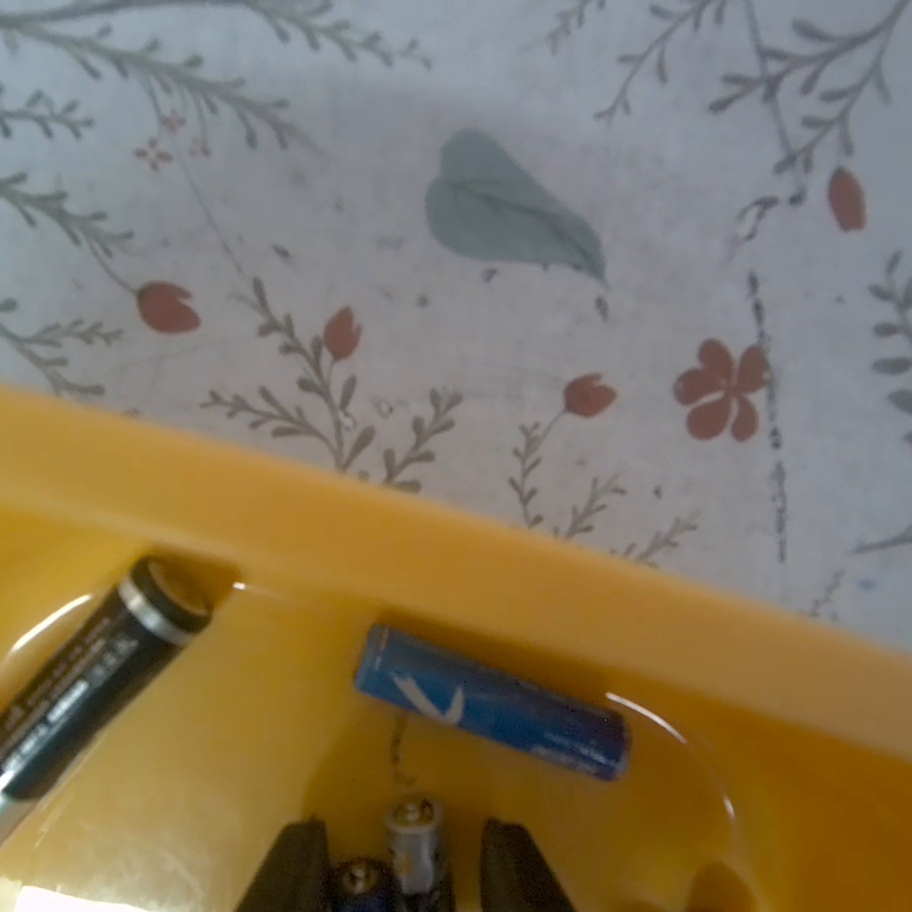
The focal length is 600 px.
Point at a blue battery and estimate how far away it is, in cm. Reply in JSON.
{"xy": [424, 679], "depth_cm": 9.0}
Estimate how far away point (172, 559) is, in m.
0.091
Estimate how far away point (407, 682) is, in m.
0.090
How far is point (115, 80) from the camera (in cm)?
9.6
